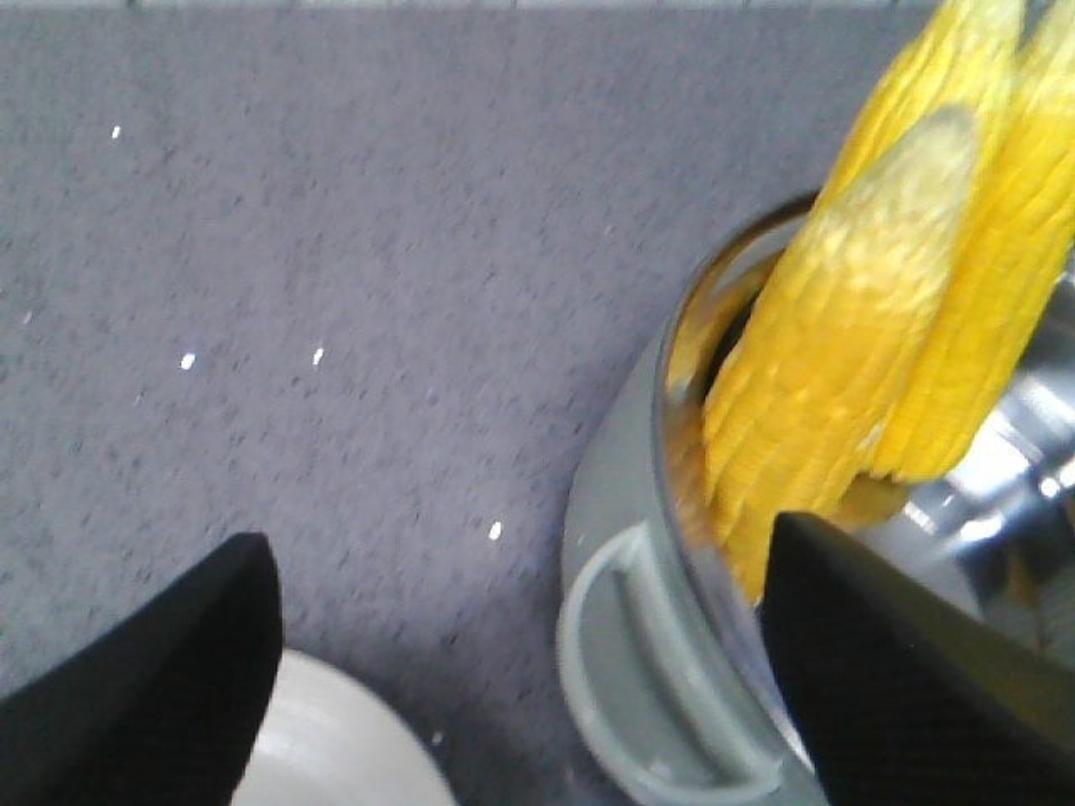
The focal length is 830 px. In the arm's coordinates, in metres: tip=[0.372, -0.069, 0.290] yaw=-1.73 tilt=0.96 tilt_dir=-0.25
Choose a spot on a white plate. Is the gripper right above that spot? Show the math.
White plate: pixel (333, 746)
Where the gripper would land: (422, 770)
Error right in the picture ≈ -0.031 m
Error up in the picture ≈ 0.008 m
Picture right, in the arm's axes = (cos(yaw), sin(yaw)) = (cos(-1.73), sin(-1.73)) = (-0.159, -0.987)
Picture up, in the arm's axes = (-sin(yaw), cos(yaw)) = (0.987, -0.159)
Move = error right × picture right + error up × picture up = -0.031 × (-0.159, -0.987) + 0.008 × (0.987, -0.159) = (0.013, 0.029) m
Goal = tip + move = (0.372, -0.069) + (0.013, 0.029) = (0.385, -0.040) m
Length of the move = √(0.013² + 0.029²) = 0.032 m
Lined up (within 0.02 m)? 0.032 ≥ 0.02, so no
